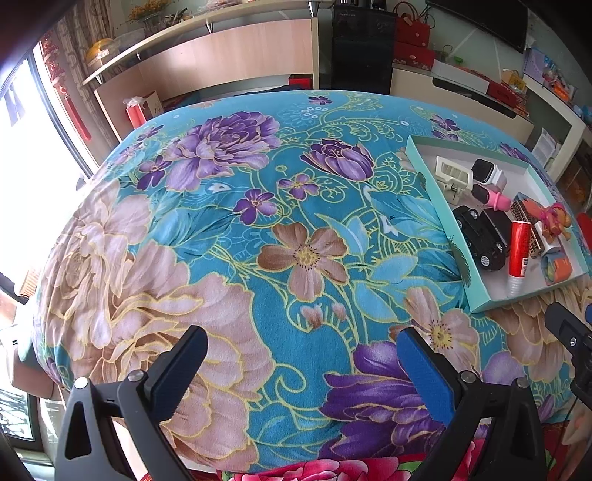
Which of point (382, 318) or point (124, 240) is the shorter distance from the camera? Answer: point (382, 318)
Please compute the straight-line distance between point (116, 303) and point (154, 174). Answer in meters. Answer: 0.201
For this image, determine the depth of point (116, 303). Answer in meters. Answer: 0.179
